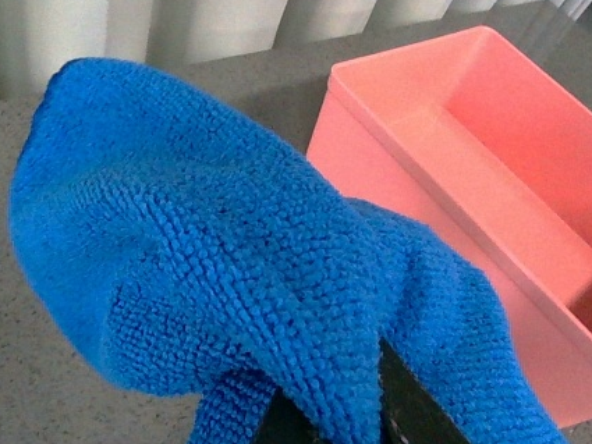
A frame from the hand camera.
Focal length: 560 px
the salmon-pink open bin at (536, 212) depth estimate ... 607 mm
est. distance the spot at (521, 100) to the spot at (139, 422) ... 498 mm
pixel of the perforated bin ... not found
